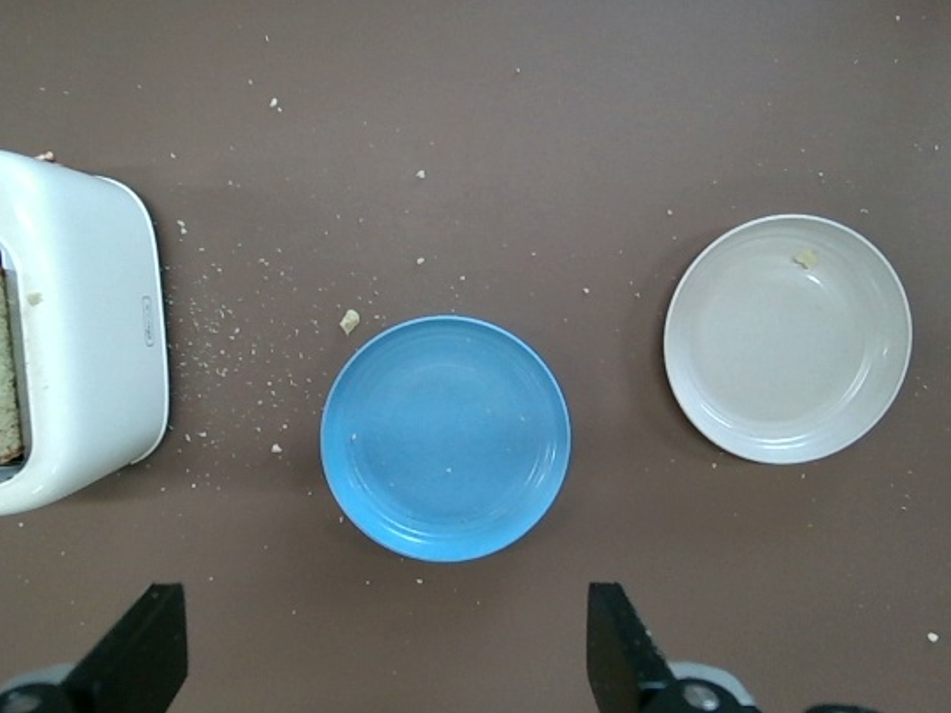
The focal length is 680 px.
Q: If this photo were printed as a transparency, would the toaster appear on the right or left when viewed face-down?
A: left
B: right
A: B
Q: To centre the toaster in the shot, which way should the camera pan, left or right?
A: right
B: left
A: B
